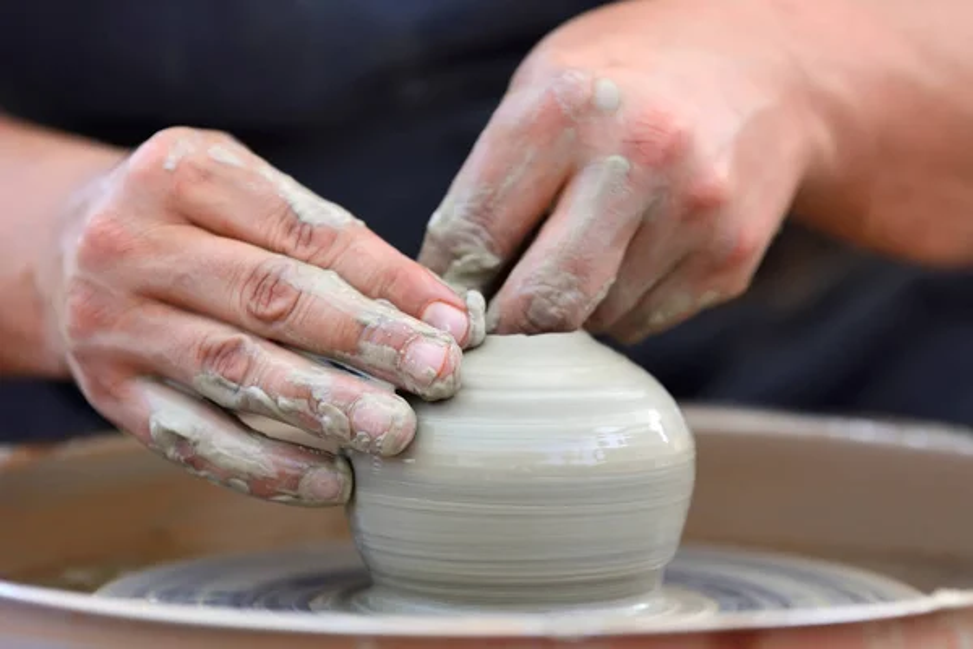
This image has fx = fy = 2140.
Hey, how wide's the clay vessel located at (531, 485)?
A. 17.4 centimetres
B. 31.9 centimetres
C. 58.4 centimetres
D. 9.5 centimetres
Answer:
D. 9.5 centimetres
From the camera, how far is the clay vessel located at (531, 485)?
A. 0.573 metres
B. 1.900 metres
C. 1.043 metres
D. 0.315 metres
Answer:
A. 0.573 metres
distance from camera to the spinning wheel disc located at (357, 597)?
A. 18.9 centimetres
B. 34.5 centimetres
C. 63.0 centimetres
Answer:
C. 63.0 centimetres
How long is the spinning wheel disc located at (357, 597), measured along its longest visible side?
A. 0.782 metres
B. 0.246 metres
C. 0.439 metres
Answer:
B. 0.246 metres
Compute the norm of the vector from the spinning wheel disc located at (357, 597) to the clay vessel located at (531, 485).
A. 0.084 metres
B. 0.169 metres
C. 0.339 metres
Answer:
A. 0.084 metres
